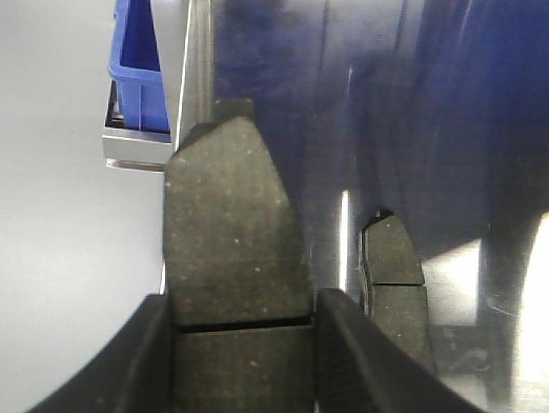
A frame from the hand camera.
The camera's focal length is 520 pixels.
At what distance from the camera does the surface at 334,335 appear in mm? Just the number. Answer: 102
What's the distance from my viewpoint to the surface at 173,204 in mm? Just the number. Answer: 125
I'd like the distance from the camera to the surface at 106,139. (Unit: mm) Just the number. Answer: 856
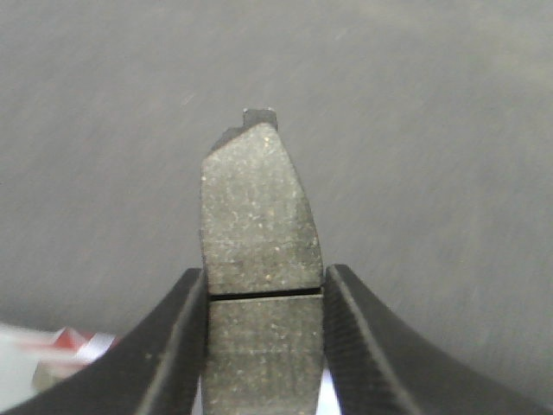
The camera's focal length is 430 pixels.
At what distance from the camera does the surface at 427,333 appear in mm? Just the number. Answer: 313
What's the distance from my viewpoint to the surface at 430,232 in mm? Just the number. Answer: 345
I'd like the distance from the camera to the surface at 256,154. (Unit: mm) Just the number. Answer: 126
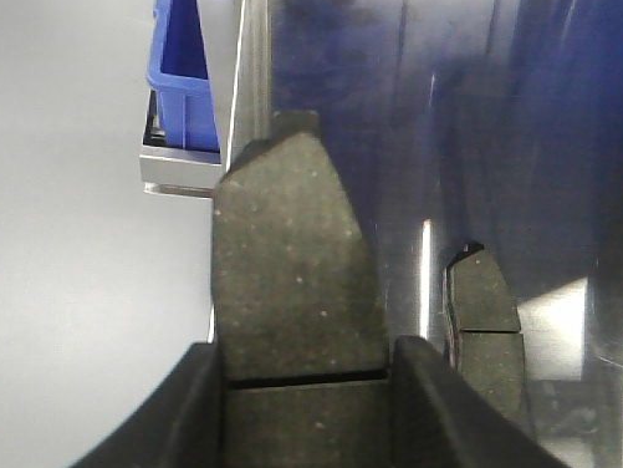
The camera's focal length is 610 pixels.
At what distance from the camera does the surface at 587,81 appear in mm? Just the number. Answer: 406
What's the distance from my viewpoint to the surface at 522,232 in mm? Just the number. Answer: 367
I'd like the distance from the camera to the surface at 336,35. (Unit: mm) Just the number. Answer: 401
